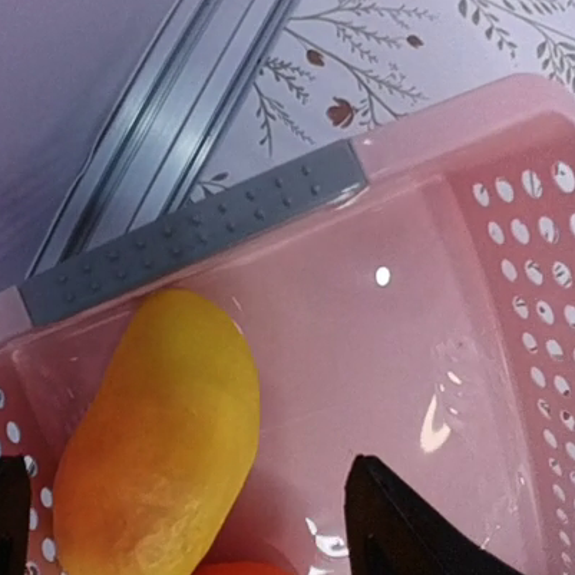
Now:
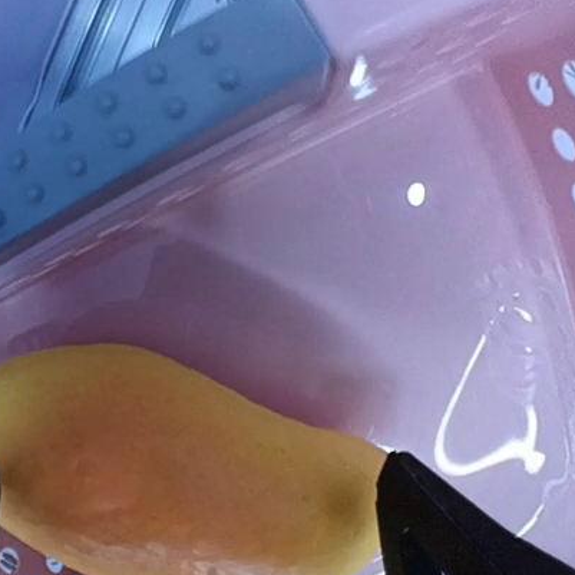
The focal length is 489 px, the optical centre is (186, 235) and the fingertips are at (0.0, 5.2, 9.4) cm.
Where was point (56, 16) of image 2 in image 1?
[108, 104]
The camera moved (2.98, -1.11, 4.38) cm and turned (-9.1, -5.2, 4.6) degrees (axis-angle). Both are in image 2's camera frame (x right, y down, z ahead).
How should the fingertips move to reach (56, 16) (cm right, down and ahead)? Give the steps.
Same point in image 1: (108, 104)
Lens distortion: too large to triangulate
Depth ≈ 17.8 cm
Right of the camera ≈ -5.2 cm
Down from the camera ≈ -8.8 cm
Offset = (right, down, depth) - fingertips = (-5.2, -8.8, 17.8) - (0.0, 5.2, 9.4) = (-5.2, -14.0, 8.4) cm
Between the fingers? no
